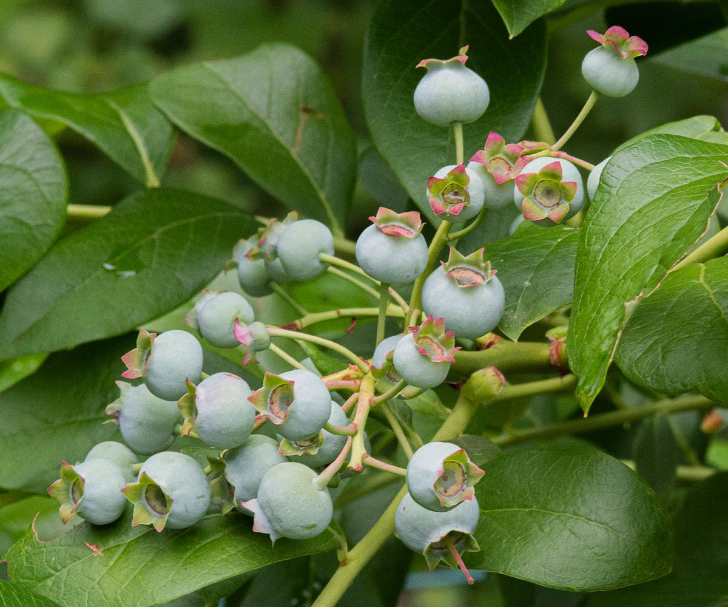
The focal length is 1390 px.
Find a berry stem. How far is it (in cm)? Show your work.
Location: (320, 342)
Opposite edges: (268, 326), (368, 365)
Size in the image = sqrt((368 - 268)^2 + (365 - 326)^2) = 107 px
Real size: about 1.5 cm
Distance = focal length * real size / size in the image = 1390 * 1.5 / 107 = 19.5 cm
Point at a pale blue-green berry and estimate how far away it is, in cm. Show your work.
Location: (290, 504)
Opposite edges: (244, 502), (332, 508)
Size in the image = sqrt((332 - 244)^2 + (508 - 502)^2) = 88 px
Real size: about 1.1 cm
Distance = focal length * real size / size in the image = 1390 * 1.1 / 88 = 17.4 cm
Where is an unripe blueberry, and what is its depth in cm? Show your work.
Location: (465, 294)
Opposite edges: (441, 262), (490, 331)
Size in the image = sqrt((490 - 441)^2 + (331 - 262)^2) = 85 px
Real size: about 1.1 cm
Distance = focal length * real size / size in the image = 1390 * 1.1 / 85 = 18.0 cm
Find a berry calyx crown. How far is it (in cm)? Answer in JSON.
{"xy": [620, 42], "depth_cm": 20.5}
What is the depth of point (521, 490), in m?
0.204
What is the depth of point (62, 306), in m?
0.246
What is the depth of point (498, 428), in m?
0.286
